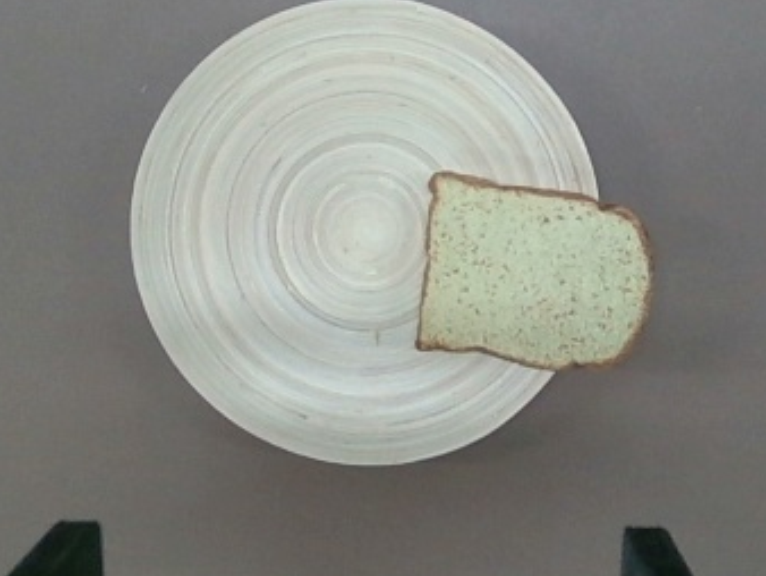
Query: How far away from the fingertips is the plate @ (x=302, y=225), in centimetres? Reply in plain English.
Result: Measured from the fingertips, the plate @ (x=302, y=225) is 42.8 centimetres away.
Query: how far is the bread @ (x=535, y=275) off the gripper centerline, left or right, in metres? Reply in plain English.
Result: Relative to the jaws, the side-to-side position of the bread @ (x=535, y=275) is 0.079 metres to the right.
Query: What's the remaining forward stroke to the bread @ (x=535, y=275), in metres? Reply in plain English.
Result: The forward distance from the fingertips along the gripper's axis to the bread @ (x=535, y=275) is 0.374 metres.
